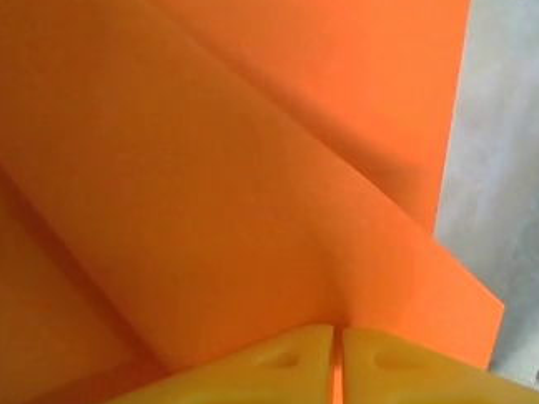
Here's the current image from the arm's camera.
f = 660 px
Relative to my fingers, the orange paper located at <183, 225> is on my left.
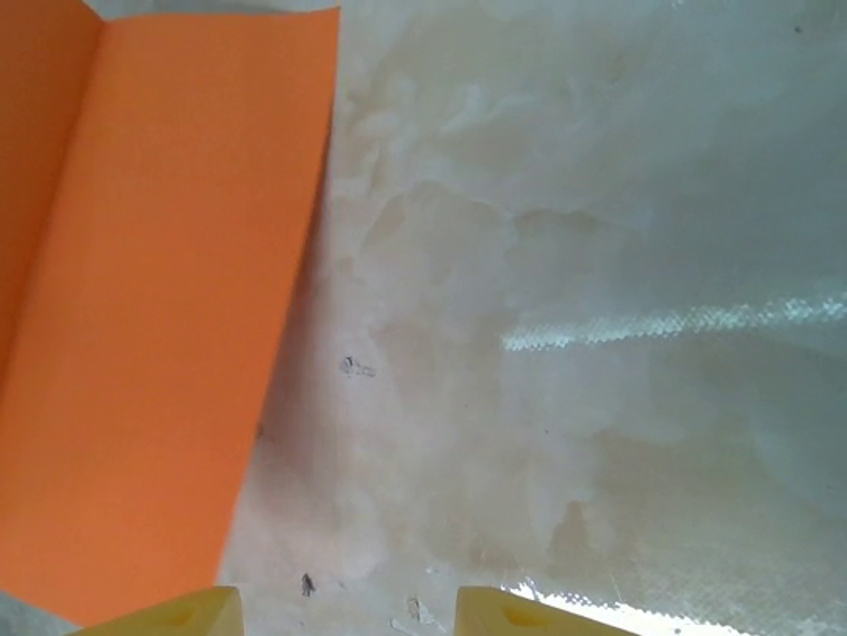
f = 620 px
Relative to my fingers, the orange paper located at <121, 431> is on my left.
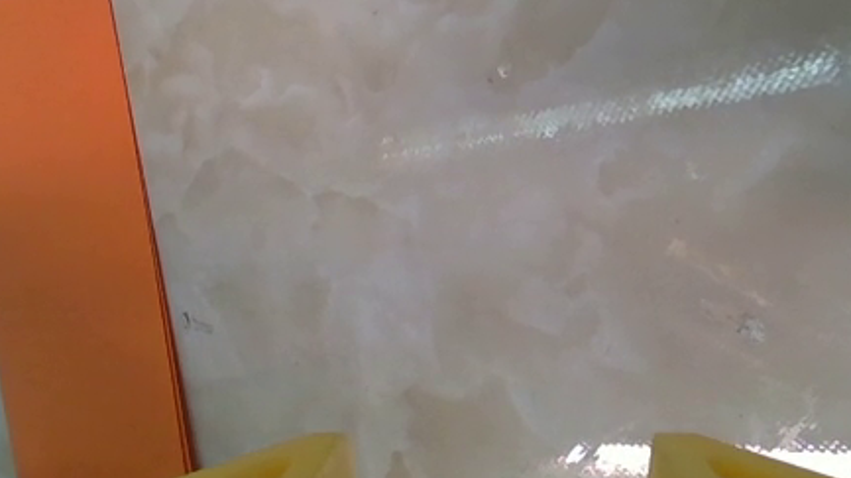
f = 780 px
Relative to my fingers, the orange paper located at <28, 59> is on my left.
